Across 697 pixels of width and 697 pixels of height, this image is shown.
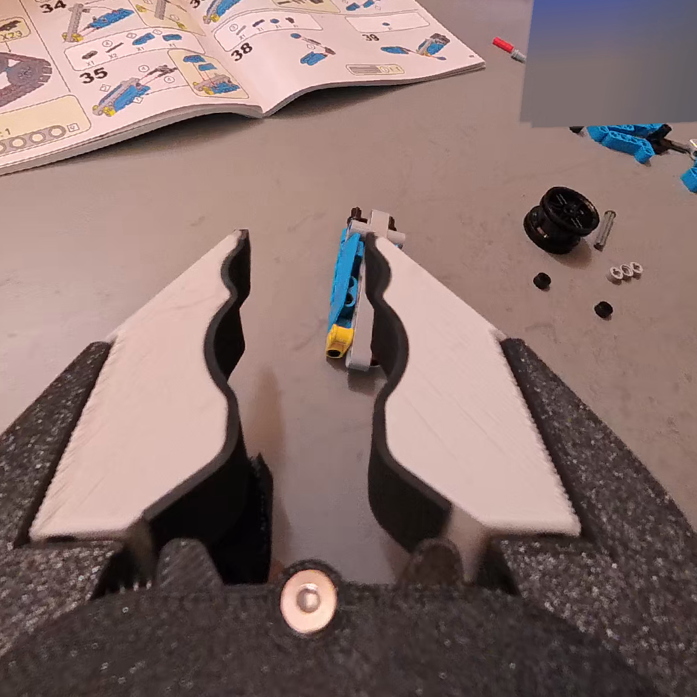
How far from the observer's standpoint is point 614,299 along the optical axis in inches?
10.20

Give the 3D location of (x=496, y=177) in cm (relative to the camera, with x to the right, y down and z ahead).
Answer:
(8.5, -10.2, 27.9)

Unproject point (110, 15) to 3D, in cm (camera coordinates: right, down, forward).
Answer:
(-12.4, -17.5, 22.5)

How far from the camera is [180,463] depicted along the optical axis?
0.235 ft

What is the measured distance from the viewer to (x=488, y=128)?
29.9 cm

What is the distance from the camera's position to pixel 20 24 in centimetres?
21.6

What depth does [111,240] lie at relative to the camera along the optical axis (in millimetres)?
190

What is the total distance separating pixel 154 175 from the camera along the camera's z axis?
21.0cm

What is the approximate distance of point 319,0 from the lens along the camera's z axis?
300 mm

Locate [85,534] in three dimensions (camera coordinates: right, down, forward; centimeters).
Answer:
(-3.4, 2.3, 6.3)

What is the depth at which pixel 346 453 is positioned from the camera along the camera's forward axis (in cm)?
18.3

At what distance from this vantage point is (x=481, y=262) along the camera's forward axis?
245mm

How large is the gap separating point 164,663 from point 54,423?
0.04 m
